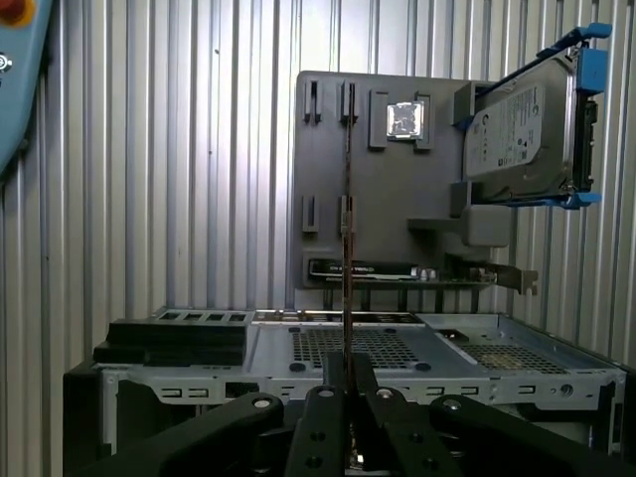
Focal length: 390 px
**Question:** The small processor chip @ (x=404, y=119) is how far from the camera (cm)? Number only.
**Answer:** 38.1

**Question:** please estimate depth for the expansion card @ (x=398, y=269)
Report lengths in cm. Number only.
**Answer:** 32.7

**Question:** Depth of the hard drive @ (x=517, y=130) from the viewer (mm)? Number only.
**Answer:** 306

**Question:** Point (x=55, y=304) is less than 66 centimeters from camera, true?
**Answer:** Yes

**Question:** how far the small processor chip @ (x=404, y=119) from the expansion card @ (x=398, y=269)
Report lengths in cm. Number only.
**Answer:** 15.3

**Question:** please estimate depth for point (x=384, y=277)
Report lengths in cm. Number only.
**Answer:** 32.4

